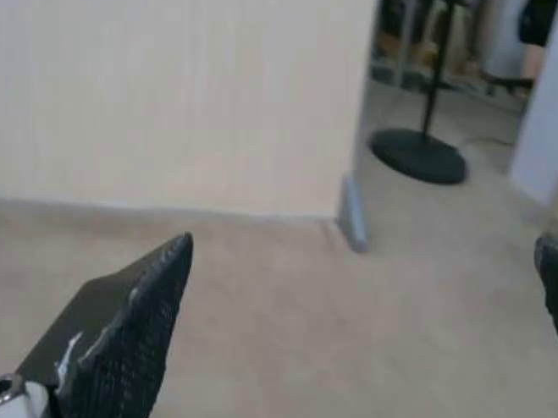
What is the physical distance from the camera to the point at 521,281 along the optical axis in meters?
1.009

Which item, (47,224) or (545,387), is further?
(47,224)

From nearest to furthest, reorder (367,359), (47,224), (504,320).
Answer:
(367,359) < (504,320) < (47,224)

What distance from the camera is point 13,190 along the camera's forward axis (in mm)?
1019

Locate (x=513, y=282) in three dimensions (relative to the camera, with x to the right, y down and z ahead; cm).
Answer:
(60.5, 14.0, 100.5)

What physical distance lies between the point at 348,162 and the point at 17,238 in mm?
777

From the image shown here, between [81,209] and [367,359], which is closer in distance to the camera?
[367,359]

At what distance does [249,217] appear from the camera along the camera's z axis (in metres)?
1.108

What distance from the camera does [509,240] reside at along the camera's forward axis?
3.883 ft

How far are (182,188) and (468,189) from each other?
103.0cm

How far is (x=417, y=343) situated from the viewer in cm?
79.4

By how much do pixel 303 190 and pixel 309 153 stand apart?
74mm

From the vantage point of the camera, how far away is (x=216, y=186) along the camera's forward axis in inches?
41.26

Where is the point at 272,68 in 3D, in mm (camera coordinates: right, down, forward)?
(-12, -242, 980)

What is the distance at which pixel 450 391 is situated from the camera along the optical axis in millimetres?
699

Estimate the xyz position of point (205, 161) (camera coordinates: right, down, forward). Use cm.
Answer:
(-17.3, -8.5, 102.8)

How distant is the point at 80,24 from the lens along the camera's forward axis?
934 millimetres

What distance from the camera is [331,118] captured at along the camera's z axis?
1.021 metres

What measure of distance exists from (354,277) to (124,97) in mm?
608

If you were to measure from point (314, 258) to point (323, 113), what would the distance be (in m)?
0.266

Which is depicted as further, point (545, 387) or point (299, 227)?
point (299, 227)

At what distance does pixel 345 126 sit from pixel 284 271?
0.309 m

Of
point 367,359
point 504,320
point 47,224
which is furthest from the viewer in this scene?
point 47,224
